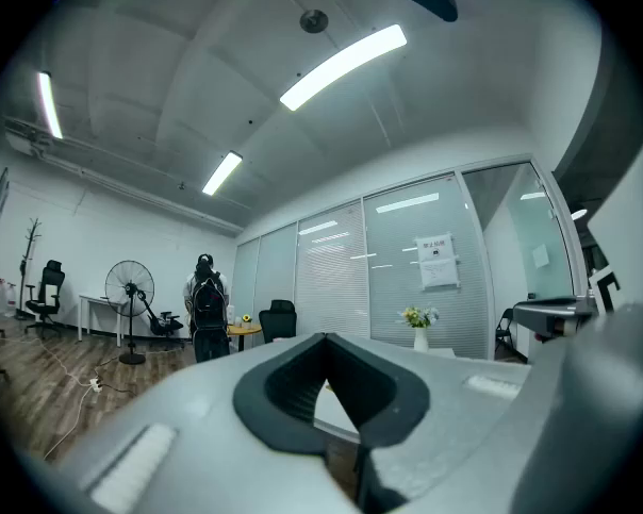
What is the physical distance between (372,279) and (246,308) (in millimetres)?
2445

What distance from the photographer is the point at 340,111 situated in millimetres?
1744

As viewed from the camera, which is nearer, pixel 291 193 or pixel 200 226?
pixel 291 193

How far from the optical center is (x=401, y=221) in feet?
4.97

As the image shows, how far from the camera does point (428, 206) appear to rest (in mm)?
1373

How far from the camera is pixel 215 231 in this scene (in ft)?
11.20

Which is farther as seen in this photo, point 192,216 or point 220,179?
point 192,216

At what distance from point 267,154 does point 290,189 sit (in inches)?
29.52

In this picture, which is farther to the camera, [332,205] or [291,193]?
[291,193]

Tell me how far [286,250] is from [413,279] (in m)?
1.81

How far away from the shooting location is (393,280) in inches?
57.41

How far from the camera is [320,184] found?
7.655 feet

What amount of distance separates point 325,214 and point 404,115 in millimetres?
1796

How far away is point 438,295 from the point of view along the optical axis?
119.5 cm

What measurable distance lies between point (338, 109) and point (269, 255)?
8.231 feet

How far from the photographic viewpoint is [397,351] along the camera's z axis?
0.239 feet

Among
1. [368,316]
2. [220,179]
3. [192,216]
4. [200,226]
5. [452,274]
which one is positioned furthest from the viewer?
[200,226]

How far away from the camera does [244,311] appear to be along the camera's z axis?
2.88 meters

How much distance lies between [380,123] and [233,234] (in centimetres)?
380.1

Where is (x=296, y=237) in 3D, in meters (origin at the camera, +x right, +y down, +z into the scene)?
(-0.379, -0.290, 2.403)

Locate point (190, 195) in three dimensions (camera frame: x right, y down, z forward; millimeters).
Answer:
(-2939, -1367, 2877)

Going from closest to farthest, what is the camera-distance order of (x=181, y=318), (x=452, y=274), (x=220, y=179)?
1. (x=452, y=274)
2. (x=220, y=179)
3. (x=181, y=318)

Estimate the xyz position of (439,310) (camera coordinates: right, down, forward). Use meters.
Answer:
(1.007, 0.462, 1.163)
